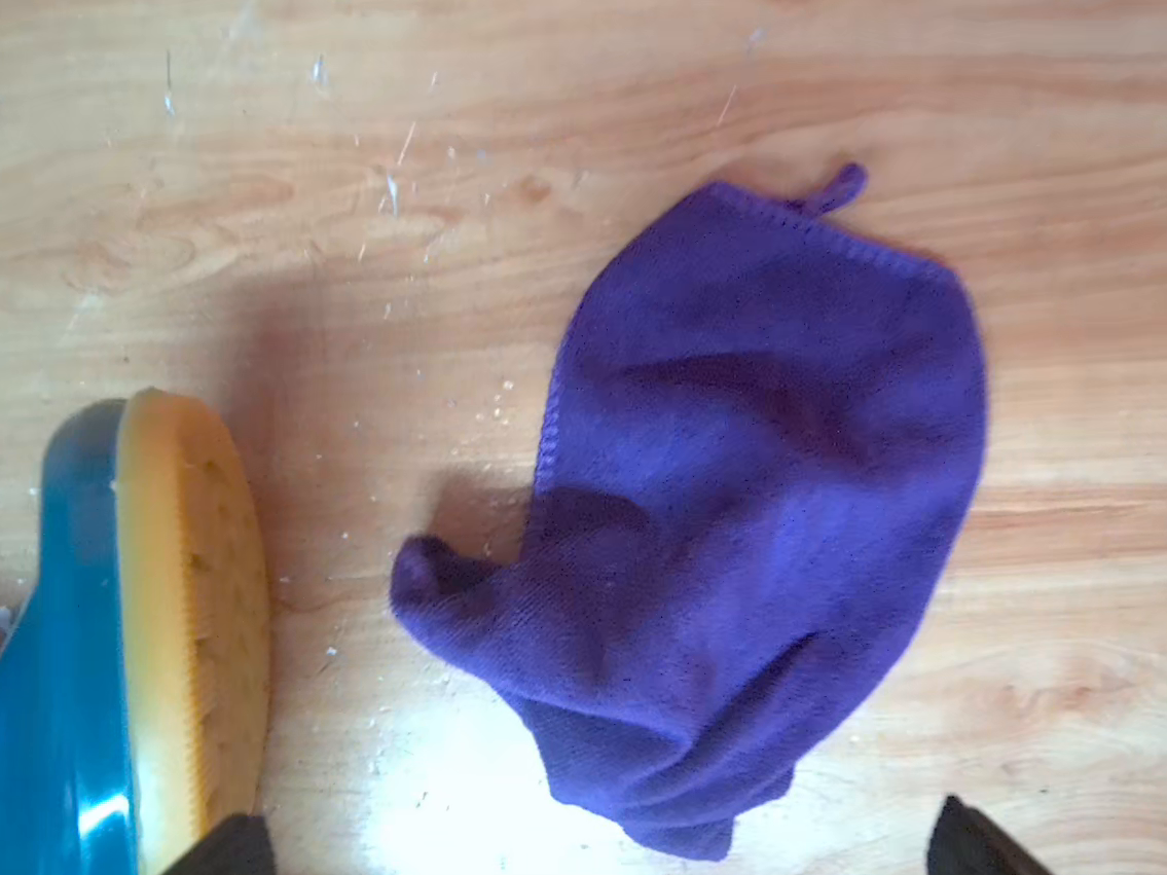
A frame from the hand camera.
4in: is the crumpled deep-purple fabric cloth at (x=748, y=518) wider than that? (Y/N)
Y
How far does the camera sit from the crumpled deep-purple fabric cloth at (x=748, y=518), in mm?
202mm
